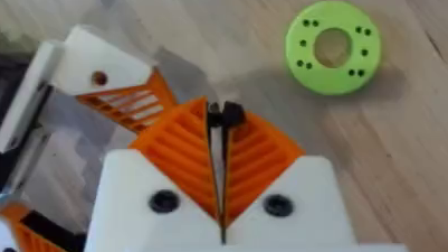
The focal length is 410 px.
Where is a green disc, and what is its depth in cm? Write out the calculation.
Location: (325, 16)
Endpoints: (286, 48), (380, 48)
Apparent size = 380 − 286 = 94 px
Physical size ≈ 8.6 cm
Distance = focal length × physical size ÷ apparent size = 410 × 8.6 ÷ 94 = 37.5 cm
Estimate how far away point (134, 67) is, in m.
0.24
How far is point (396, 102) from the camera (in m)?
0.40
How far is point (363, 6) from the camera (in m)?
0.40
